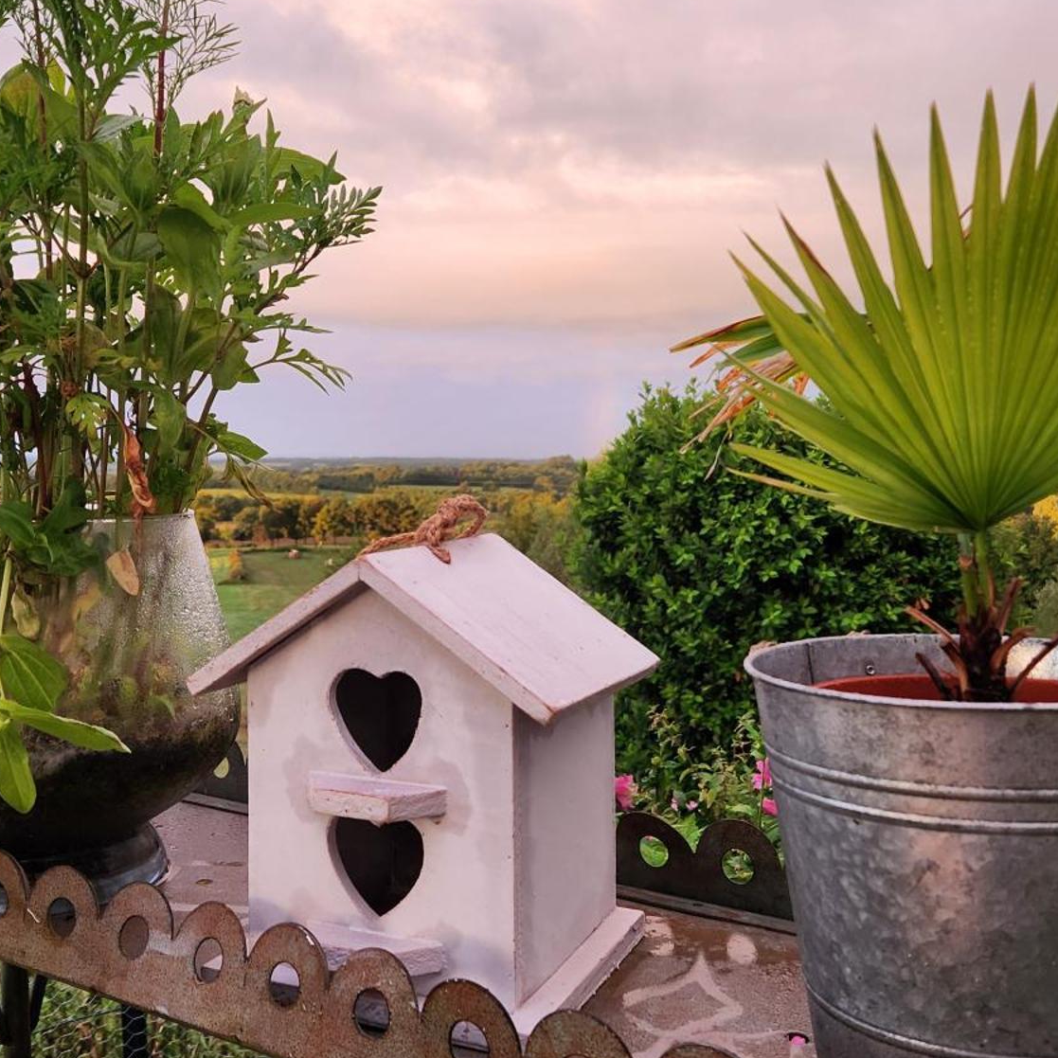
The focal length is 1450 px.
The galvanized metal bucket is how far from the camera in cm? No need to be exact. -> From where the picture was taken, the galvanized metal bucket is about 59 centimeters away.
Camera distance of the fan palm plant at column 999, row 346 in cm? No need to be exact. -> Looking through the camera, the fan palm plant at column 999, row 346 is about 60 centimeters away.
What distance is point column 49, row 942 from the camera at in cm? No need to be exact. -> Point column 49, row 942 is at a depth of 85 centimeters.
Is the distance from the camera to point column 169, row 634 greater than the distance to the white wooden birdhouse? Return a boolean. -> true
